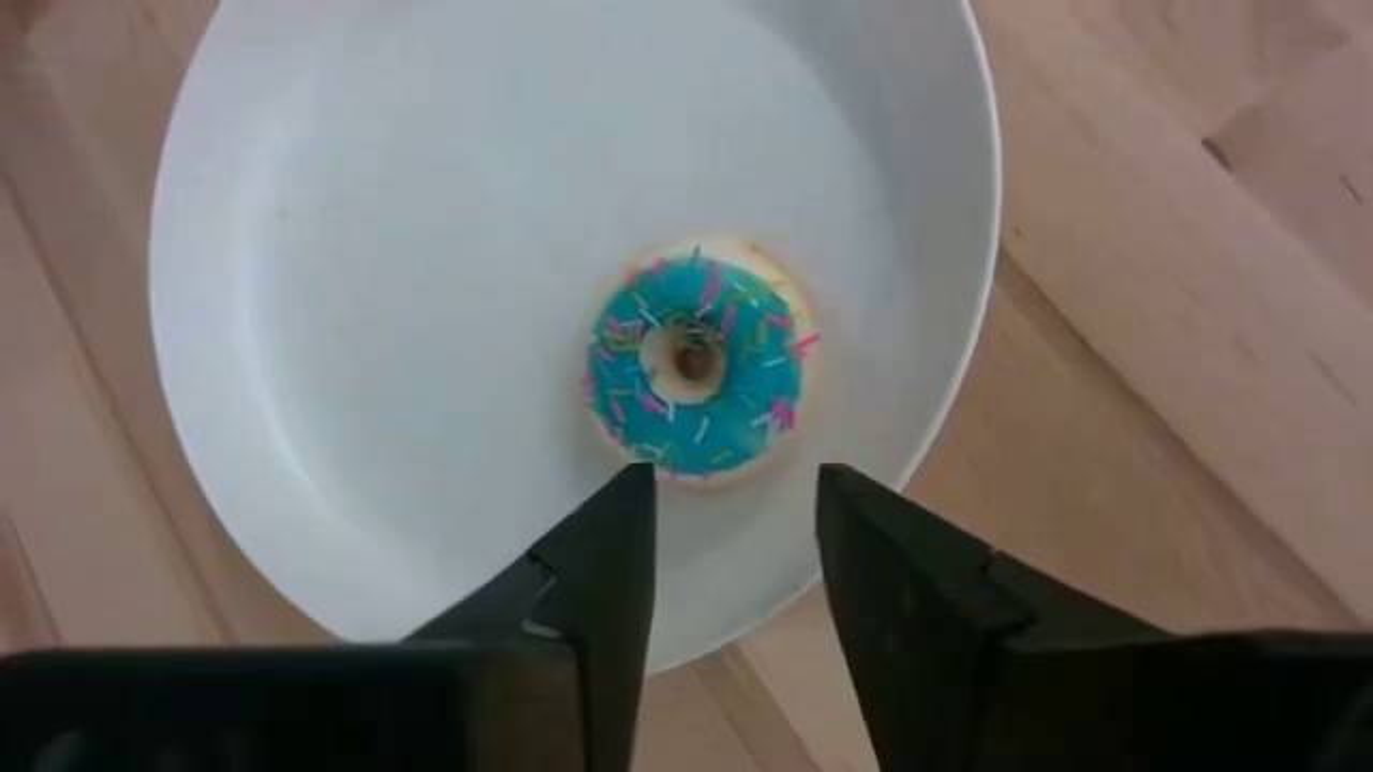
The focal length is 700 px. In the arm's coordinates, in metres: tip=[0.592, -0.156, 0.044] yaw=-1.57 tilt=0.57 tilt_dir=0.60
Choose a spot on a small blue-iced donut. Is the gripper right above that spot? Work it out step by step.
Small blue-iced donut: pixel (696, 365)
Where the gripper would land: (792, 491)
Offset right in the picture ≈ -0.016 m
Offset up in the picture ≈ 0.025 m
Picture right, in the arm's axes = (cos(yaw), sin(yaw)) = (cos(-1.57), sin(-1.57)) = (0.001, -1.000)
Picture up, in the arm's axes = (-sin(yaw), cos(yaw)) = (1.000, 0.001)
Move = offset right × picture right + offset up × picture up = -0.016 × (0.001, -1.000) + 0.025 × (1.000, 0.001) = (0.025, 0.016) m
Goal = tip + move = (0.592, -0.156) + (0.025, 0.016) = (0.617, -0.140) m
Length of the move = √(0.025² + 0.016²) = 0.030 m
Lined up (within 0.02 m)? 0.030 ≥ 0.02, so no
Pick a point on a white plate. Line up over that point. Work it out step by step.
White plate: pixel (408, 236)
Where the gripper would land: (792, 491)
Offset right in the picture ≈ -0.096 m
Offset up in the picture ≈ 0.062 m
Picture right, in the arm's axes = (cos(yaw), sin(yaw)) = (cos(-1.57), sin(-1.57)) = (0.001, -1.000)
Picture up, in the arm's axes = (-sin(yaw), cos(yaw)) = (1.000, 0.001)
Move = offset right × picture right + offset up × picture up = -0.096 × (0.001, -1.000) + 0.062 × (1.000, 0.001) = (0.062, 0.096) m
Goal = tip + move = (0.592, -0.156) + (0.062, 0.096) = (0.654, -0.060) m
Length of the move = √(0.062² + 0.096²) = 0.114 m
Lined up already (within 0.02 m)? 0.114 ≥ 0.02, so no
